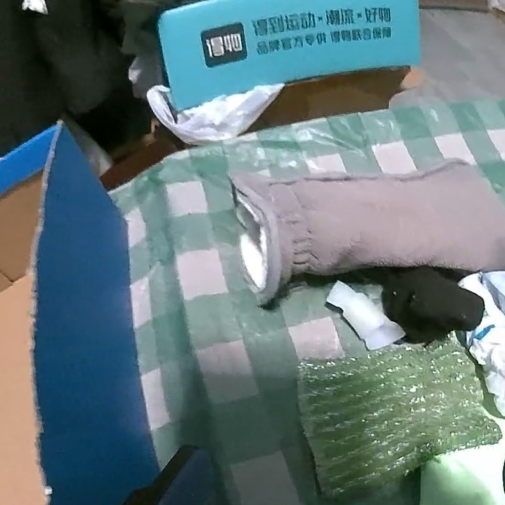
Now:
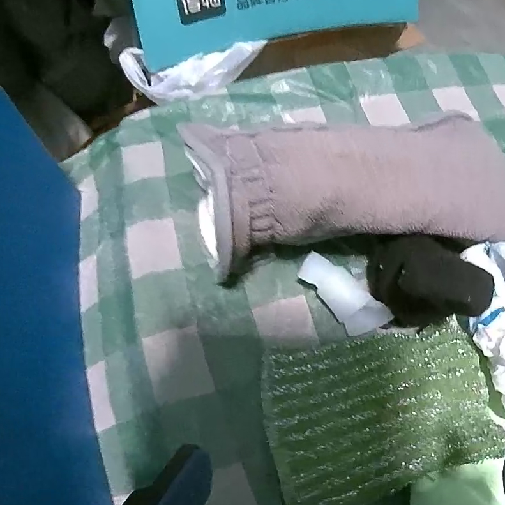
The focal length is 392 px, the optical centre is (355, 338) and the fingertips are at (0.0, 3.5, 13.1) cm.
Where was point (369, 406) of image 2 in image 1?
[387, 404]
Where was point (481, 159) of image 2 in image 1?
[476, 201]
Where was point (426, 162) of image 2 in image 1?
[431, 206]
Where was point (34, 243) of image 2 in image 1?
[98, 265]
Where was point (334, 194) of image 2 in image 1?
[359, 234]
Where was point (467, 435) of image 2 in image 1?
[466, 426]
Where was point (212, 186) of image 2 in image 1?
[265, 227]
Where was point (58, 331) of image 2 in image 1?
[112, 343]
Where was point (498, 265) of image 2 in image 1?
[489, 291]
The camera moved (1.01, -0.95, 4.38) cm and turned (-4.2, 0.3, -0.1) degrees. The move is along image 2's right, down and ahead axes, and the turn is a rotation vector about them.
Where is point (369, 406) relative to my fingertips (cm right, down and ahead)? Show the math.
In image 1: (387, 404)
Lens distortion: small
With the camera's turn undone = (387, 404) rotated by (4.2, -0.3, 0.1) degrees = (385, 375)
Parallax in y = 375 − 406 = -31 px
Pixels from centre = 375 − 338 = 37 px
Depth = (focal length × move down − pixels from centre × move ahead) ÷ parallax = (392 × (-0.95) − 37 × 4.38) ÷ (-31) = (-372.4 − 162.06) ÷ (-31) = -534.46 ÷ (-31) = 17.2 cm
Right of the camera = (x − centre x) × depth ÷ focal length = (369 − 355) × 17.2 ÷ 392 = 0.6 cm
Down from the camera = (y − centre y) × depth ÷ focal length = (406 − 338) × 17.2 ÷ 392 = 3.0 cm
Offset = (right, down, depth) − fingertips = (0.6, 3.0, 17.2) − (0.0, 3.5, 13.1) = (0.6, -0.5, 4.1) cm
Between the fingers? no
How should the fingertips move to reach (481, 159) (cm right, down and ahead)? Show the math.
In image 1: (476, 201)
Lens distortion: too large to triangulate
Depth by eye ≈ 20.6 cm
Right of the camera ≈ 7.4 cm
Down from the camera ≈ -10.5 cm
Offset = (right, down, depth) − fingertips = (7.4, -10.5, 20.6) − (0.0, 3.5, 13.1) = (7.4, -14.0, 7.5) cm
Between the fingers? no
